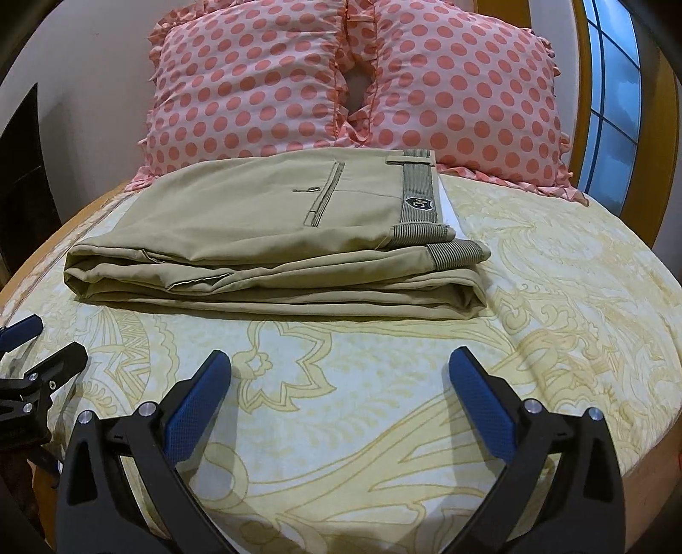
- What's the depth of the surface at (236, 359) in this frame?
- approximately 11.6 centimetres
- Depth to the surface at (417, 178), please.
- approximately 23.8 centimetres
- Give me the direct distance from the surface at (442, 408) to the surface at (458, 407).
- approximately 0.7 centimetres
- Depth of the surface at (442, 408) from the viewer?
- approximately 9.3 centimetres
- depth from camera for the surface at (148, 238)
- approximately 13.5 centimetres
